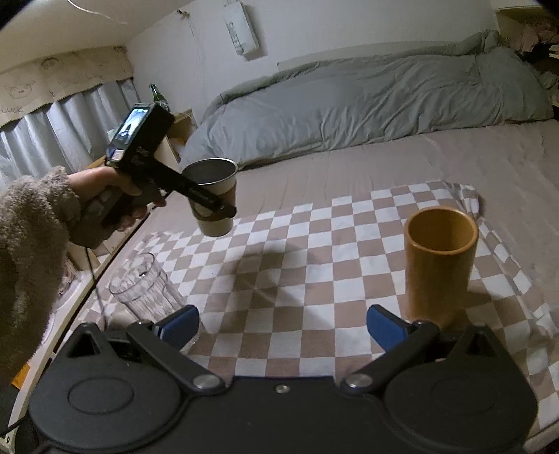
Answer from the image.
Can you tell me which is farther away, the point at (121, 204) or the steel-rimmed cream-and-brown cup at (215, 226)? Tell me briefly. -> The steel-rimmed cream-and-brown cup at (215, 226), by depth.
distance the checkered cloth at (280, 279) and the steel-rimmed cream-and-brown cup at (215, 226)
Tell me briefly. -> That's roughly 123 mm.
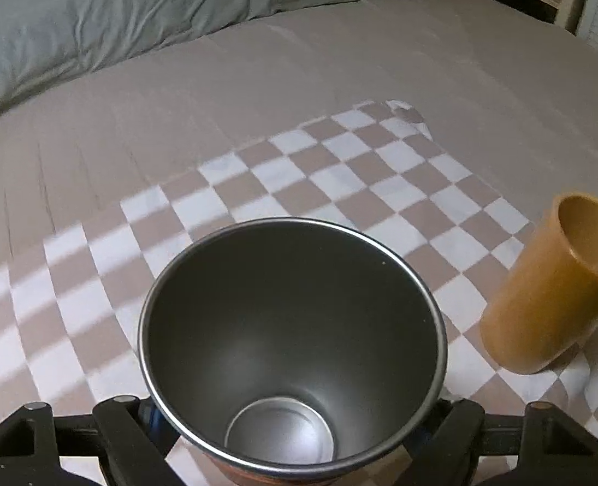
Can you tell me which is farther away, the steel cup at (290, 356) or the point at (79, 31)? Tell me briefly. -> The point at (79, 31), by depth.
distance the steel cup at (290, 356) and the point at (339, 134)
Tell me briefly. -> That's roughly 316 mm.
